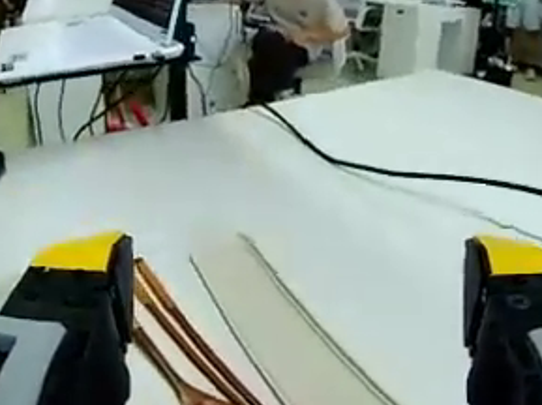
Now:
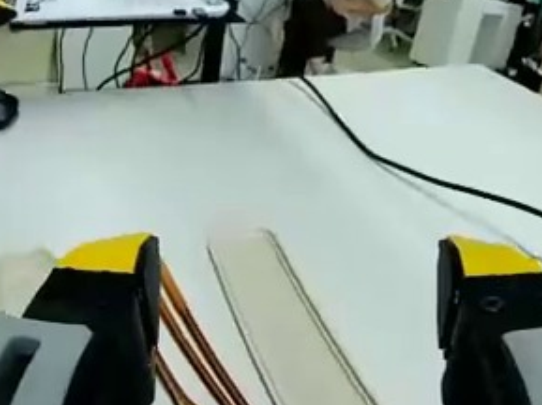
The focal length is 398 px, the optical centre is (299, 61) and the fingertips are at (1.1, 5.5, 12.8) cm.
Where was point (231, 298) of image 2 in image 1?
[216, 297]
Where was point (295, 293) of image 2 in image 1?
[274, 285]
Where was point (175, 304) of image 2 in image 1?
[162, 302]
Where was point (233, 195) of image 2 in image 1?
[208, 212]
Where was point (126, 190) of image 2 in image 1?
[110, 221]
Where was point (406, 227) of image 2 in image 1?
[372, 217]
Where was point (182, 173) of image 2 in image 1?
[160, 199]
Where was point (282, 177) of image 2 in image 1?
[251, 190]
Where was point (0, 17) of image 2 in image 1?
out of view
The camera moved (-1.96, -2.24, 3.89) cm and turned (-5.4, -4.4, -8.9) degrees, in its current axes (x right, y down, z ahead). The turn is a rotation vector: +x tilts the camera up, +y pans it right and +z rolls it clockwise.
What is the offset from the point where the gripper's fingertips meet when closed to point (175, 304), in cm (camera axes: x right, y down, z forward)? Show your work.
Match in image 1: (162, 302)
Lens distortion: large, but it has little effect on this depth
Corrected for the turn = (162, 302) rotated by (5.4, 4.4, 8.9) degrees = (171, 229)
Shift in y = 229 - 304 = -75 px
Pixels from centre = 229 - 61 = 168 px
Depth = (focal length * move down - pixels from centre * move ahead) / shift = (398 * (-2.24) - 168 * 3.89) / (-75) = (-891.52 - 653.52) / (-75) = -1545.04 / (-75) = 20.6 cm
Right of the camera: about -7.8 cm
Down from the camera: about 15.2 cm
From the fingertips = (right, down, depth) - fingertips = (-7.8, 15.2, 20.6) - (1.1, 5.5, 12.8) = (-8.9, 9.7, 7.8) cm
Between the fingers? no
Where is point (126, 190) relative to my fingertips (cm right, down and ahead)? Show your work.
Match in image 1: (110, 221)
Lens distortion: too large to triangulate
Depth: about 31.3 cm
Right of the camera: about -15.2 cm
Down from the camera: about 11.3 cm
From the fingertips = (right, down, depth) - fingertips = (-15.2, 11.3, 31.3) - (1.1, 5.5, 12.8) = (-16.3, 5.8, 18.5) cm
Between the fingers? no
